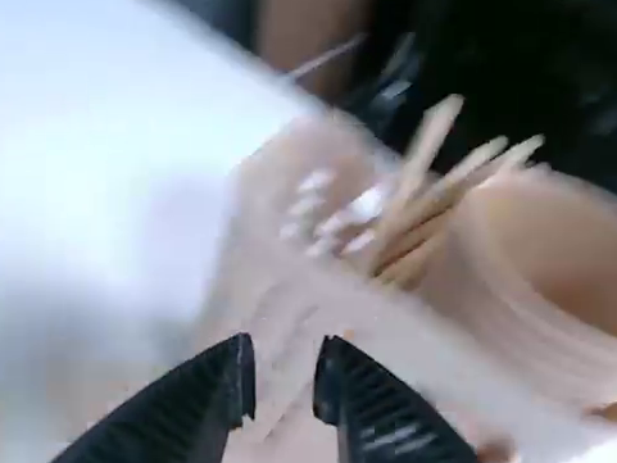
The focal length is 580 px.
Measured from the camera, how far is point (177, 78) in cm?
46.9

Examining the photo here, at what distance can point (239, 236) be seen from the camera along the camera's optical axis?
0.676 feet

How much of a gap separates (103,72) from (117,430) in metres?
0.402

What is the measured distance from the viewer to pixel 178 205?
1.263ft

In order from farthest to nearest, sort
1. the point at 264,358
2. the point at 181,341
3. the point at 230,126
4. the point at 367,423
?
the point at 230,126
the point at 181,341
the point at 264,358
the point at 367,423

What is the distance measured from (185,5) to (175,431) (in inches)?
41.91

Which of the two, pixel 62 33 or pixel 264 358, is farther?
pixel 62 33

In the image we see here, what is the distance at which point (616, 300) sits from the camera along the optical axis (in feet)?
0.687

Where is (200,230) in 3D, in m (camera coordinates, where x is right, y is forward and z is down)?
(-0.071, 0.377, -0.001)

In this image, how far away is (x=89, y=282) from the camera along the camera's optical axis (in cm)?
32.7

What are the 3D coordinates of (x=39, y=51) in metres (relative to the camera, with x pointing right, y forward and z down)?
(-0.204, 0.438, -0.136)

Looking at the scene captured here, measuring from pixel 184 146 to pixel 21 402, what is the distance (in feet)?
0.694

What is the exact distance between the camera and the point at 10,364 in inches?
11.23

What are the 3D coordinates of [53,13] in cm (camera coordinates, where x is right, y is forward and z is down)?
(-20.8, 47.4, -17.8)

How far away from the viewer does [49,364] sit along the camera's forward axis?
29.2cm

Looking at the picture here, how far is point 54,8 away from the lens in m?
0.479

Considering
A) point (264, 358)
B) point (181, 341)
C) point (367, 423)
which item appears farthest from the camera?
point (181, 341)

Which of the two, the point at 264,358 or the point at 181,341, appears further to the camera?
the point at 181,341

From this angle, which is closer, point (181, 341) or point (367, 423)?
point (367, 423)

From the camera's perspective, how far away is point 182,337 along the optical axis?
325 millimetres

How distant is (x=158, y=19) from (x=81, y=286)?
0.288 meters

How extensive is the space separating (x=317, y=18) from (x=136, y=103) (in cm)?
90.6

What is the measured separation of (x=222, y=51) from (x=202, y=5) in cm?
63.5
